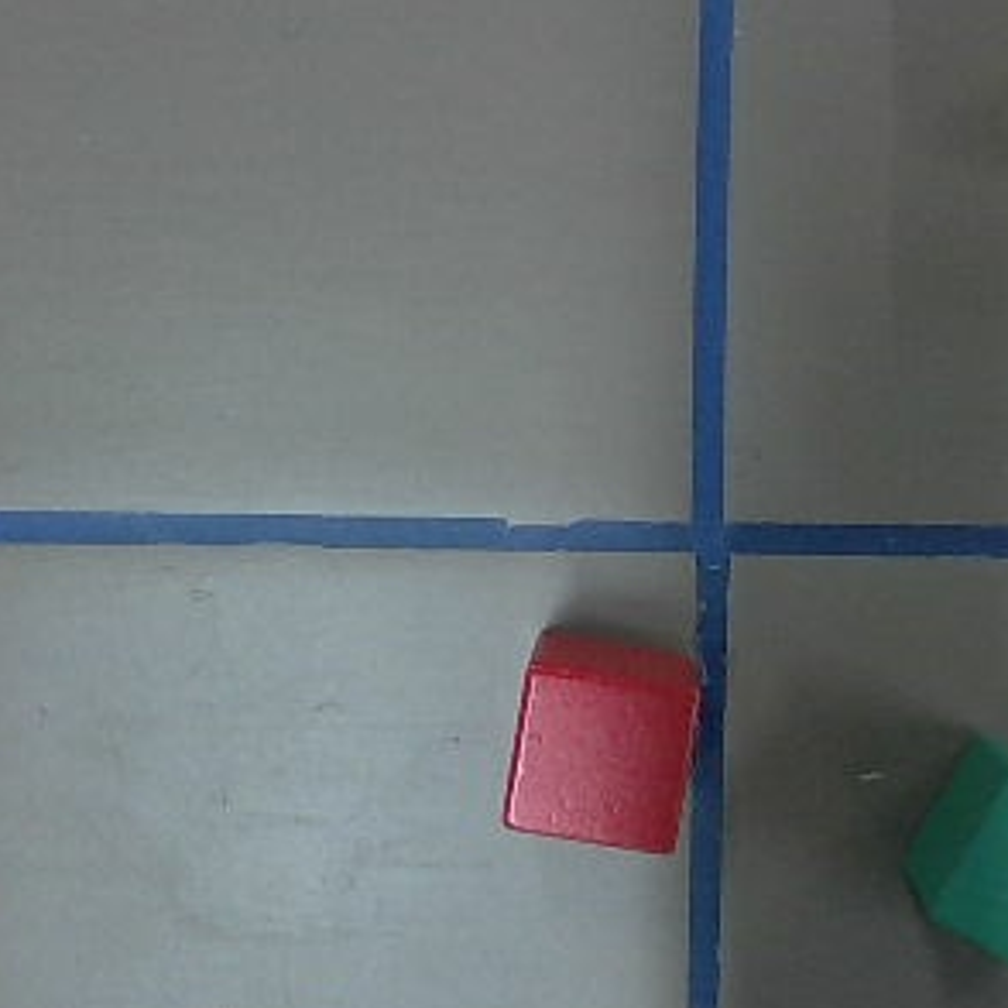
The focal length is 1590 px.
(1) Is the red block at [612, 708]'s width bigger than 2.7 inches?
Solution: No.
